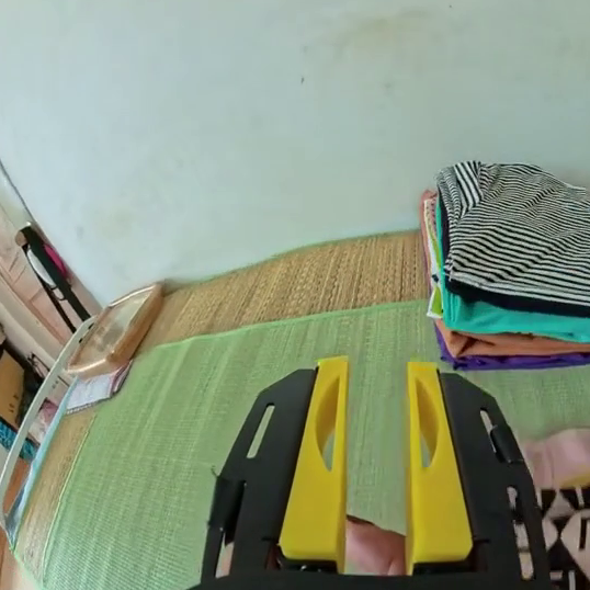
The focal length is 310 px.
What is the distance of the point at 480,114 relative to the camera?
0.554 m

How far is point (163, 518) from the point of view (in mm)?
454

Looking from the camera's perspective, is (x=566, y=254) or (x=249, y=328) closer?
(x=566, y=254)

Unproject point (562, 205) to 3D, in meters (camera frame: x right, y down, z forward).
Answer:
(0.466, -0.200, 0.420)

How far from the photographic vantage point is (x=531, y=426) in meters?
0.293

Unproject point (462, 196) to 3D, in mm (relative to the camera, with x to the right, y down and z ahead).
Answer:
(273, -183, 471)

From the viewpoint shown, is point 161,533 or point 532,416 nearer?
point 532,416

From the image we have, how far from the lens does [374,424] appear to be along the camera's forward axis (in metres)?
0.414

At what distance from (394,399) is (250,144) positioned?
73.6cm

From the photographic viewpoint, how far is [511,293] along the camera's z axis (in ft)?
1.012

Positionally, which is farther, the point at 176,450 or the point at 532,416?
the point at 176,450

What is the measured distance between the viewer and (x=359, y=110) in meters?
0.681

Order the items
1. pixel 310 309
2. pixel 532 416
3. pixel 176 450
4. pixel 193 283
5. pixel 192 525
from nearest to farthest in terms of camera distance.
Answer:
pixel 532 416, pixel 192 525, pixel 176 450, pixel 310 309, pixel 193 283

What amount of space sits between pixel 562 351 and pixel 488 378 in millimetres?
121

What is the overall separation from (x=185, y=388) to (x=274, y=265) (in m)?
0.432

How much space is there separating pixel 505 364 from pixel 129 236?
47.78 inches

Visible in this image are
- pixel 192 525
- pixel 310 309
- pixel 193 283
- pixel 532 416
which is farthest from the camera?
pixel 193 283

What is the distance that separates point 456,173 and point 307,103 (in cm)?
40.1

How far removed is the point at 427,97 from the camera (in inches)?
23.83

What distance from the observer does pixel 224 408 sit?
589 millimetres

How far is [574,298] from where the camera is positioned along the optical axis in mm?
278

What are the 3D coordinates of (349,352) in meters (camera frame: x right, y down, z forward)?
(0.097, 0.103, 0.543)

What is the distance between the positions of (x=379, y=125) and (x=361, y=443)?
0.696 meters
